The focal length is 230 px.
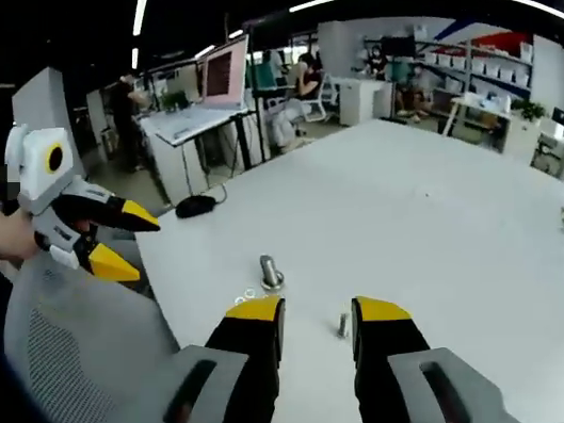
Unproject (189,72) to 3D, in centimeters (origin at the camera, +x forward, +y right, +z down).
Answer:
(421.1, -227.6, -313.7)

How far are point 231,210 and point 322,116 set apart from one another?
2.197 metres

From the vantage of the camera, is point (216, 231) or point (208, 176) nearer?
point (216, 231)

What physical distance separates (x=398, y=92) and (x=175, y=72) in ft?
15.968

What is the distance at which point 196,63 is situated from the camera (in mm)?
4184

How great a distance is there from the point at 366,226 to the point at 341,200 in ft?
0.344

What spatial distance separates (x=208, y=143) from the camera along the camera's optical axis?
2579 millimetres

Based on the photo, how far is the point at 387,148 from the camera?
0.735 m

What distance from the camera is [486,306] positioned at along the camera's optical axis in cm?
21.8

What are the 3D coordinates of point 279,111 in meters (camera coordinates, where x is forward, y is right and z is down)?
(2.221, -0.042, -1.053)

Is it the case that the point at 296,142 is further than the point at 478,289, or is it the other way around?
the point at 296,142

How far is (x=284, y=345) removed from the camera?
26.3 centimetres

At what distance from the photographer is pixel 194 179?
2.140 metres

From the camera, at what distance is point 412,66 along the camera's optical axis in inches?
138.95

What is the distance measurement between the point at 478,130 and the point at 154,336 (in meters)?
5.019

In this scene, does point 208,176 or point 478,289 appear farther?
point 208,176

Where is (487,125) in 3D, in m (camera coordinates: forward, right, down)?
(2.718, 3.885, -1.630)

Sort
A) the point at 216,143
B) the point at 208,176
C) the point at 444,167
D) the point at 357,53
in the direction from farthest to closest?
the point at 357,53 → the point at 216,143 → the point at 208,176 → the point at 444,167

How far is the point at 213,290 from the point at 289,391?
0.206 meters

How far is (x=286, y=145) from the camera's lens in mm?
2360

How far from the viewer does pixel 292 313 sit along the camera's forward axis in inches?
11.92

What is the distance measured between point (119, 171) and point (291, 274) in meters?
4.640

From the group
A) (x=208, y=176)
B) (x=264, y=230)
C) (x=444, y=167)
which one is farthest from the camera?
(x=208, y=176)
